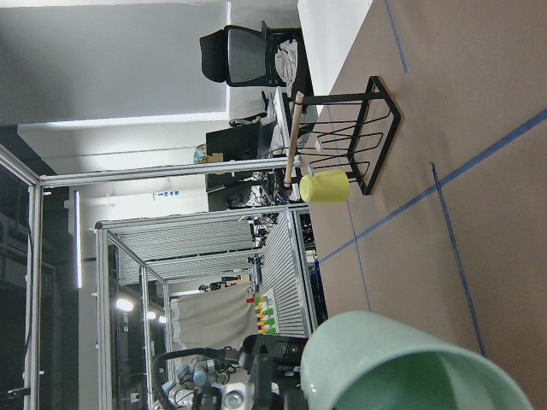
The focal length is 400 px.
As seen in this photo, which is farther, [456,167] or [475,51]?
[456,167]

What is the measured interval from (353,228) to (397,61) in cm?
43.7

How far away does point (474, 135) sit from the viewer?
0.523 m

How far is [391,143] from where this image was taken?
757mm

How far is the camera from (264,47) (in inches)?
127.34

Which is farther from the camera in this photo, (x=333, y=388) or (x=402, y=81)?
(x=402, y=81)

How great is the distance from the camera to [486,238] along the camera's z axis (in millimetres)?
519

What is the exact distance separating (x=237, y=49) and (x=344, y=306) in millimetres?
2666

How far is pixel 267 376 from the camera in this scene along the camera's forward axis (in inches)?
10.25

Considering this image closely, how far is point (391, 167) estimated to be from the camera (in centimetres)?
76.2

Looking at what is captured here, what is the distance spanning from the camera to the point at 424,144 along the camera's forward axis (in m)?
0.643

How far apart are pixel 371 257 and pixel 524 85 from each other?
0.539 metres

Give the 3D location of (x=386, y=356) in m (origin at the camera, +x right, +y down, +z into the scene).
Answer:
(0.062, 0.085, 0.220)

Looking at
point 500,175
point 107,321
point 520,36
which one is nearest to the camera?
point 520,36

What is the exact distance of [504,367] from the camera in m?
0.510

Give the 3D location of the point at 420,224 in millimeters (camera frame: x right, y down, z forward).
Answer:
(252, 35, 680)

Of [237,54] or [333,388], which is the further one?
[237,54]

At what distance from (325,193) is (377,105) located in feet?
0.665

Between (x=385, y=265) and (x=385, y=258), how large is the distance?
0.051 feet

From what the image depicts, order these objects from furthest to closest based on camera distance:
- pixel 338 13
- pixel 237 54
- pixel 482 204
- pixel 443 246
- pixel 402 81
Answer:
pixel 237 54 → pixel 338 13 → pixel 402 81 → pixel 443 246 → pixel 482 204

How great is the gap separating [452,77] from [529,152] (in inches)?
6.78

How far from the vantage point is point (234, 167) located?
141.7cm

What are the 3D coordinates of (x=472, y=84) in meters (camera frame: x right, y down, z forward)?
(0.259, -0.156, 0.517)
